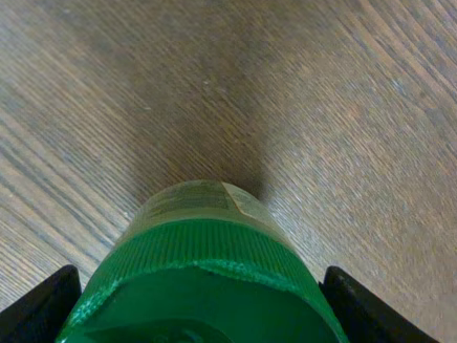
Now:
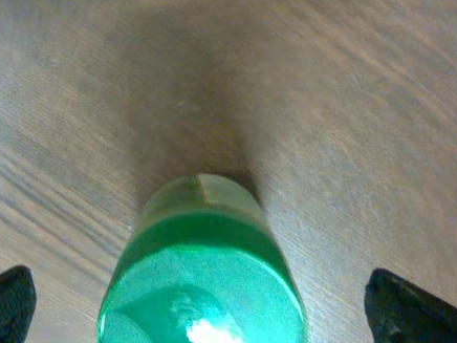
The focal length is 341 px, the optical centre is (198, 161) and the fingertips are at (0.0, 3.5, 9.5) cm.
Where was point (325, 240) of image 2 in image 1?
[334, 255]
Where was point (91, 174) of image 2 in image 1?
[91, 148]
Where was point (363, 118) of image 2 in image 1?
[400, 130]
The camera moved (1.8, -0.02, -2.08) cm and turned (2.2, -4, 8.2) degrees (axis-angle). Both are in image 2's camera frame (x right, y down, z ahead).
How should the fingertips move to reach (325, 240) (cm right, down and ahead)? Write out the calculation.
Match in image 1: (334, 255)
Lens distortion: small
Without the rotation = (334, 255) rotated by (-2.2, 4, -8.2) degrees = (378, 249)
Parallax in x = 378 - 325 = 53 px
Pixels from centre = 378 - 198 = 180 px
Depth = (focal length × move right - pixels from centre × move ahead) / parallax = (341 × 1.8 - 180 × (-2.08)) / 53 = (613.8 - (-374.4)) / 53 = 988.2 / 53 = 18.6 cm
Right of the camera = (x - centre x) × depth / focal length = (325 - 198) × 18.6 / 341 = 6.9 cm
Down from the camera = (y - centre y) × depth / focal length = (240 - 161) × 18.6 / 341 = 4.3 cm
From the fingertips = (right, down, depth) - fingertips = (6.9, 4.3, 18.6) - (0.0, 3.5, 9.5) = (6.9, 0.8, 9.1) cm
Is that point where the fingertips would close? no
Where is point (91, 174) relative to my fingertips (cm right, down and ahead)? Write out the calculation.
Match in image 1: (91, 148)
Lens distortion: small
Without the rotation = (91, 148) rotated by (-2.2, 4, -8.2) degrees = (117, 175)
Parallax in x = 117 - 91 = 26 px
Pixels from centre = 117 - 198 = -81 px
Depth = (focal length × move right - pixels from centre × move ahead) / parallax = (341 × 1.8 - (-81) × (-2.08)) / 26 = (613.8 - 168.48) / 26 = 445.32 / 26 = 17.1 cm
Right of the camera = (x - centre x) × depth / focal length = (91 - 198) × 17.1 / 341 = -5.4 cm
Down from the camera = (y - centre y) × depth / focal length = (174 - 161) × 17.1 / 341 = 0.7 cm
From the fingertips = (right, down, depth) - fingertips = (-5.4, 0.7, 17.1) - (0.0, 3.5, 9.5) = (-5.4, -2.8, 7.6) cm
Is that point where the fingertips would close? no
